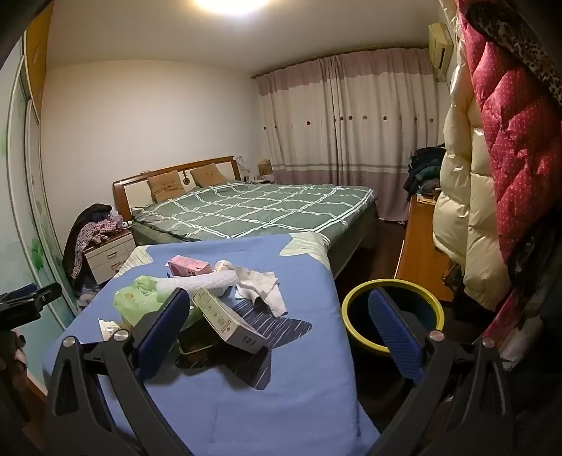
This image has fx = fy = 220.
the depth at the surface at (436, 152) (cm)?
200.9 centimetres.
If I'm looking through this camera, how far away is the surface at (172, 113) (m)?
2.398 metres or so.
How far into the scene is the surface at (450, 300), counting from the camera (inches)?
Close to 19.9 inches.
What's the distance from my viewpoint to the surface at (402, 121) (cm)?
About 230.4 centimetres from the camera.
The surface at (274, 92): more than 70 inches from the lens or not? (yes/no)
Yes
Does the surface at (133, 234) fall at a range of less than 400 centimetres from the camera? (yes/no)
Yes
